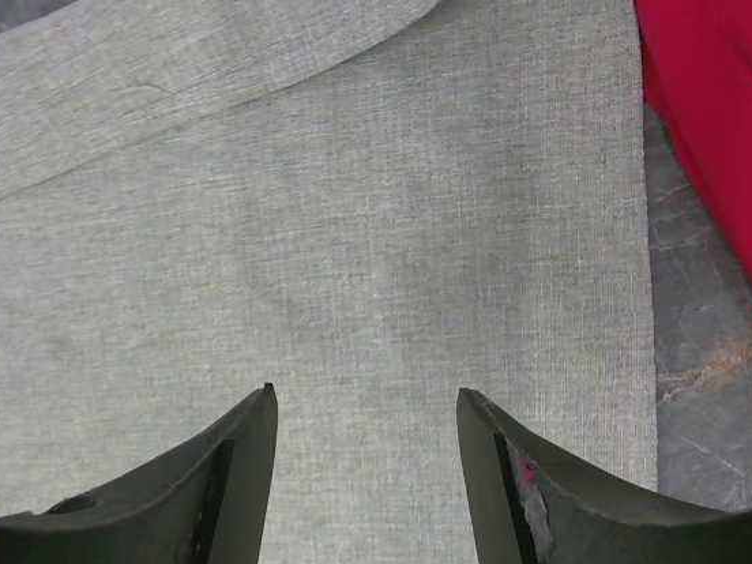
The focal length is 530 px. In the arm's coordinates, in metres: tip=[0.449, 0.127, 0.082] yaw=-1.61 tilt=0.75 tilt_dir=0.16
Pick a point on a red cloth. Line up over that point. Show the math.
Red cloth: pixel (725, 61)
Where the gripper would land: (398, 358)
Gap right in the picture ≈ 0.101 m
Gap up in the picture ≈ 0.097 m
Picture right, in the arm's axes = (cos(yaw), sin(yaw)) = (cos(-1.61), sin(-1.61)) = (-0.039, -0.999)
Picture up, in the arm's axes = (-sin(yaw), cos(yaw)) = (0.999, -0.039)
Move = gap right × picture right + gap up × picture up = 0.101 × (-0.039, -0.999) + 0.097 × (0.999, -0.039) = (0.093, -0.105) m
New position = tip + move = (0.449, 0.127) + (0.093, -0.105) = (0.542, 0.022) m
Length of the move = √(0.093² + (-0.105)²) = 0.140 m
Lined up before the move (within 0.02 m)? 0.140 ≥ 0.02, so no
